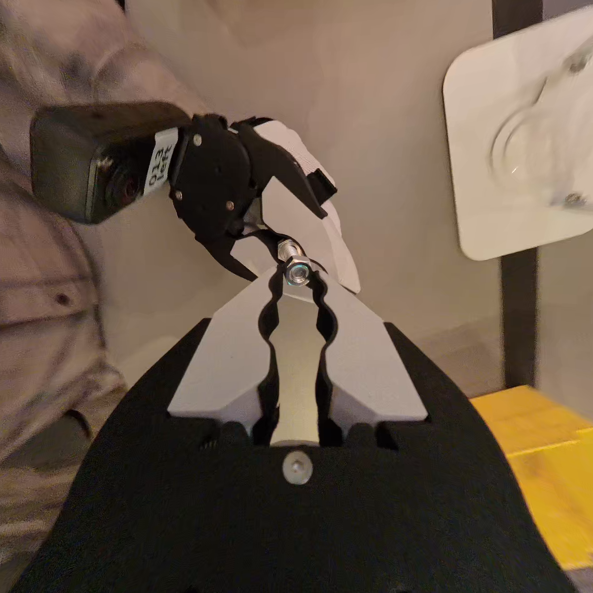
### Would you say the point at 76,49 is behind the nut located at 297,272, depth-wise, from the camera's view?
Yes.

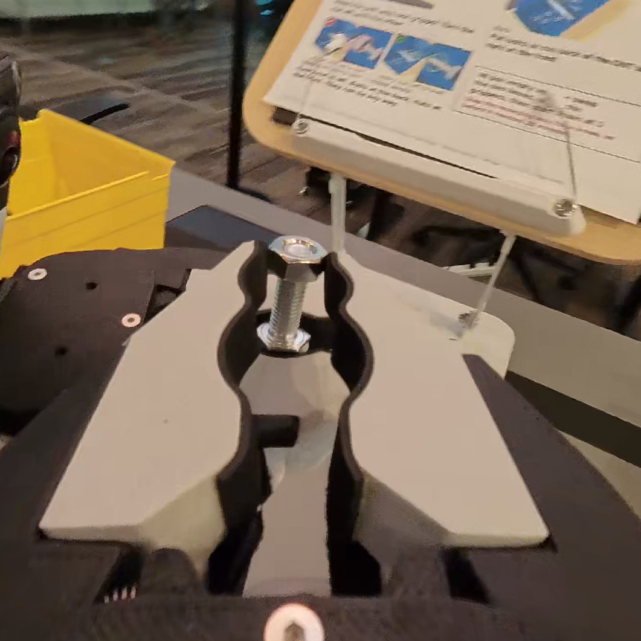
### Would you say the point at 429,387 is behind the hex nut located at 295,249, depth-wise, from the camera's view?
No.

